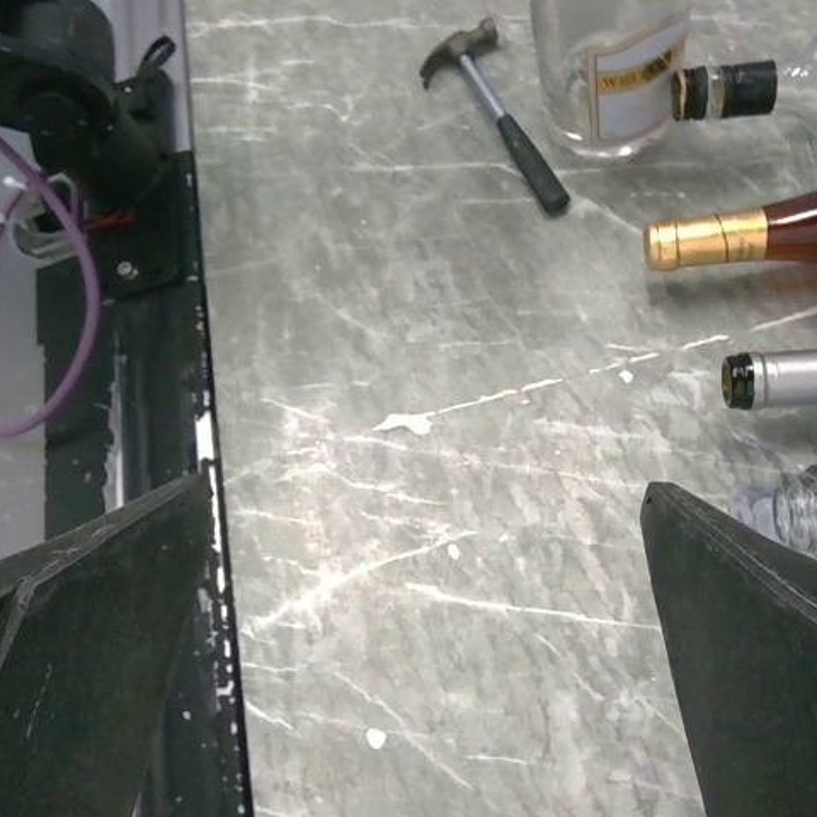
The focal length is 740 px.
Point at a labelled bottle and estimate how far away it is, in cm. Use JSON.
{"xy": [610, 43], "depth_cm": 39.0}
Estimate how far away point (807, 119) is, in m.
0.468
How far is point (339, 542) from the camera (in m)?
0.433
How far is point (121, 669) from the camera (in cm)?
11.0
